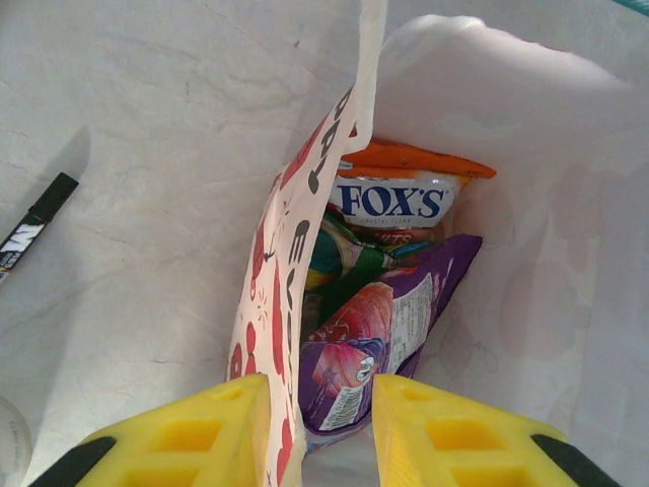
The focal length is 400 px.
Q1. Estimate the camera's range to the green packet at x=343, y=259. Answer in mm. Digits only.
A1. 252

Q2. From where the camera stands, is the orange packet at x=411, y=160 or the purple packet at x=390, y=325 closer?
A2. purple packet

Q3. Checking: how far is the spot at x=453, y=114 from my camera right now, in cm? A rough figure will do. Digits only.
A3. 18

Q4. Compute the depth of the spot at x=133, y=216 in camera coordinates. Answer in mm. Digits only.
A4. 324

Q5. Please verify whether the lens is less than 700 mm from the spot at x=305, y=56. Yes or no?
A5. Yes

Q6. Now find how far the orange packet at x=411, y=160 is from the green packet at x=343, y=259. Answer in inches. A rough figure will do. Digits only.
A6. 3

